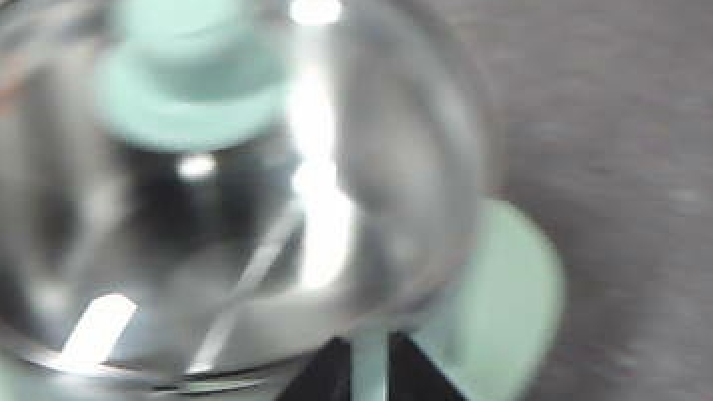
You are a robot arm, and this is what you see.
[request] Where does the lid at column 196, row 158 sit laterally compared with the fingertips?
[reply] 4.2 centimeters left
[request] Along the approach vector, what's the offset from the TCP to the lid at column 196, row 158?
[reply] approx. 10.0 centimeters
